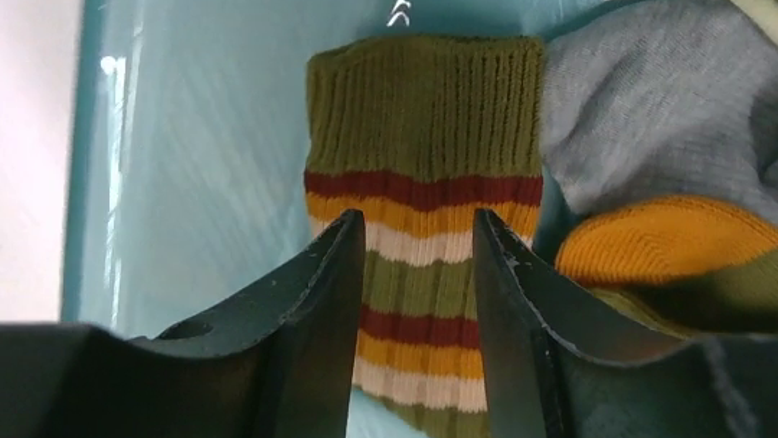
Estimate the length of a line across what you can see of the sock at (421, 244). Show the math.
Physical size ≈ 12.5 cm
Endpoints: (416, 426), (427, 36)
Size in pixels = √((427 − 416)² + (426 − 36)²) = 390 px
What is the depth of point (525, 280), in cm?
9.4
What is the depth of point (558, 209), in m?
0.18
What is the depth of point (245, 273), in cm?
20.7
